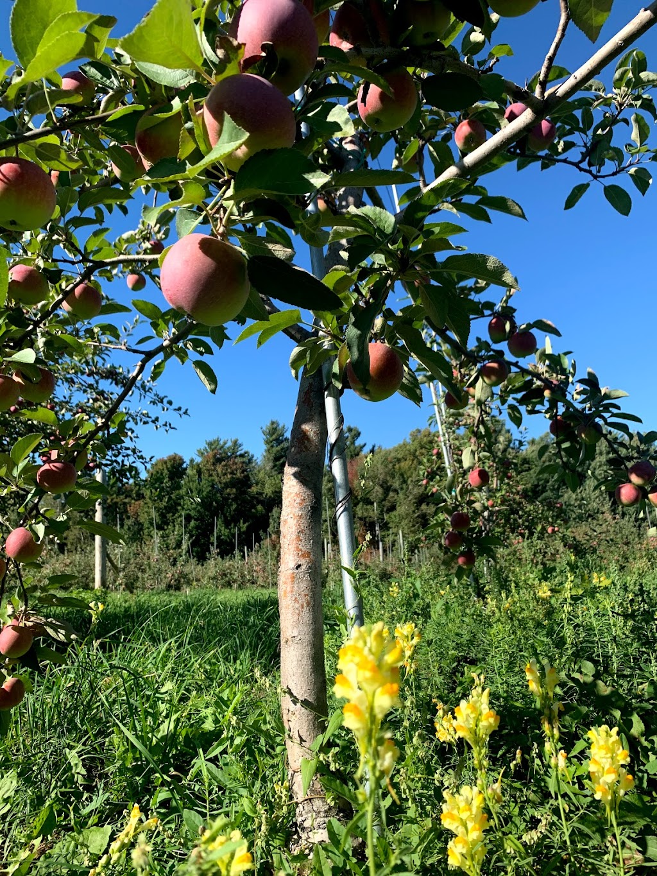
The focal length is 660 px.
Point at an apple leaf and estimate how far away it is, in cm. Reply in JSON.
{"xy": [290, 283], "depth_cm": 58.0}
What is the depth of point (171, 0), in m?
0.474
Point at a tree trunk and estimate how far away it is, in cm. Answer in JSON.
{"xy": [303, 602], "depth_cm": 130.1}
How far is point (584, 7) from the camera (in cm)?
67.1
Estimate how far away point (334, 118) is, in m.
0.621
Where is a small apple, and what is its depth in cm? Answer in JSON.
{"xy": [249, 115], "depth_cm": 49.9}
